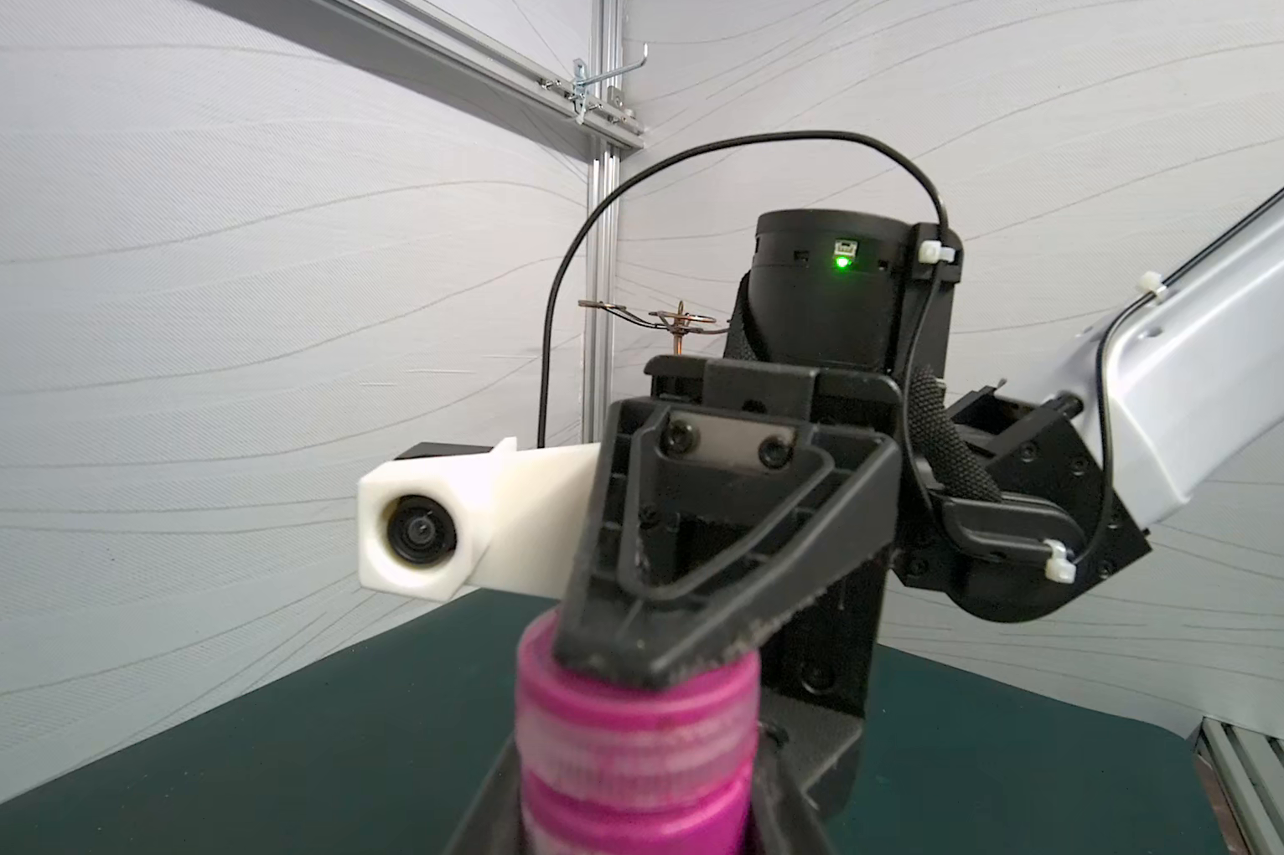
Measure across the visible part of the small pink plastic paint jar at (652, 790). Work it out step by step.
True span ≈ 3.1 cm
Opposite edges: (520, 790), (751, 790)
Span in pixels = 751 − 520 = 231 px
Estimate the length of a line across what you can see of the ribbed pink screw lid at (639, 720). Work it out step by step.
True span ≈ 3.3 cm
Opposite edges: (516, 695), (756, 745)
Span in pixels = √((756 − 516)² + (745 − 695)²) = 245 px
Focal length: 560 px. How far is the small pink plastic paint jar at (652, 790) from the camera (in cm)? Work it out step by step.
Distance = focal length × true span ÷ span in pixels = 560 × 3.1 ÷ 231 = 7.5 cm
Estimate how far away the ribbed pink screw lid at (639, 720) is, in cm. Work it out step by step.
Distance = focal length × true span ÷ span in pixels = 560 × 3.3 ÷ 245 = 7.5 cm
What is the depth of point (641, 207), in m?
0.791
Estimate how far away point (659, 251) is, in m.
0.785
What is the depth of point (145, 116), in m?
0.395
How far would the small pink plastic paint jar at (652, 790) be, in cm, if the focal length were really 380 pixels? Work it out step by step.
Distance = focal length × true span ÷ span in pixels = 380 × 3.1 ÷ 231 = 5.1 cm
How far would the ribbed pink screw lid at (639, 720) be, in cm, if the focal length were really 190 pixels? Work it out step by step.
Distance = focal length × true span ÷ span in pixels = 190 × 3.3 ÷ 245 = 2.6 cm
